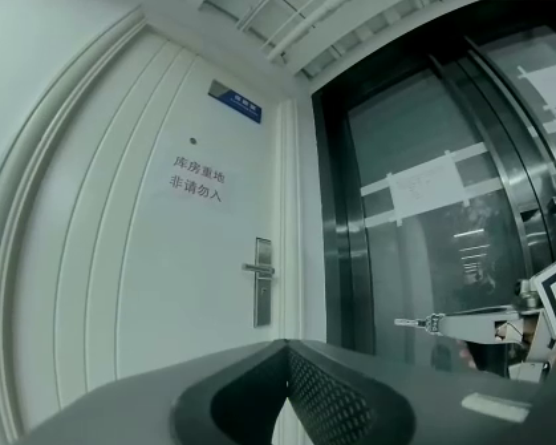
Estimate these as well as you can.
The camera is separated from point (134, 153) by 55.5cm.
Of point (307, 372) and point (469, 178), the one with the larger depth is point (469, 178).
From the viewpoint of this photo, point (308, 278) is 86.1cm away.
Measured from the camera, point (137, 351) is 40.8cm away.
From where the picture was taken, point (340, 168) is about 119.1cm away.
